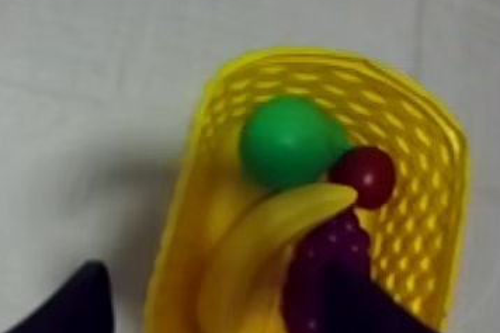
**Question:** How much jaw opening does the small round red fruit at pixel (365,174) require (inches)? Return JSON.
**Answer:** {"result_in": 1.7}

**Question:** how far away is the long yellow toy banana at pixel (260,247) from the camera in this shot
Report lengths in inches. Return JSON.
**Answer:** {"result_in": 13.6}

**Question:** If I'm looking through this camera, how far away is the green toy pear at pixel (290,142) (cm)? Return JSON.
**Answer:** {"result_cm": 34.8}

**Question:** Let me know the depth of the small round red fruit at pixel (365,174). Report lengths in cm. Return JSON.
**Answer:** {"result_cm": 36.6}

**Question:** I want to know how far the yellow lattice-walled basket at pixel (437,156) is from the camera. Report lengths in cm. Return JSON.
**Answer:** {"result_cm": 34.5}

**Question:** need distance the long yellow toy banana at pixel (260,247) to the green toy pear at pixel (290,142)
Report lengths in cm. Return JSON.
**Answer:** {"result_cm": 7.0}

